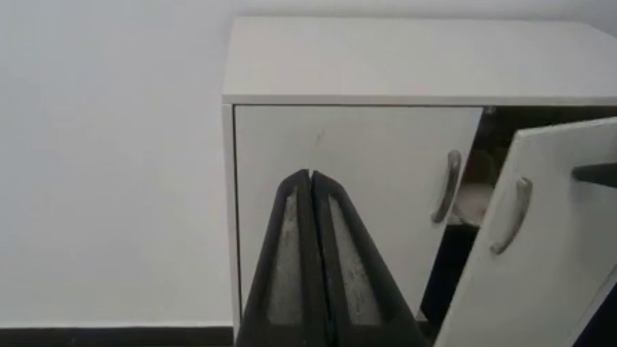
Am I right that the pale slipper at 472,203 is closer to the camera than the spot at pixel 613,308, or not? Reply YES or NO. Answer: YES
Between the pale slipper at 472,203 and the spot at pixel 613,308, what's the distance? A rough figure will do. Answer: 0.34 m
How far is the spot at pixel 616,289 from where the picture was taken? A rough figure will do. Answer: 0.71 m
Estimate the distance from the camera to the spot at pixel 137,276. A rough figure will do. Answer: 0.81 m
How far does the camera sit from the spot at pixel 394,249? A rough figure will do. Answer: 0.50 m
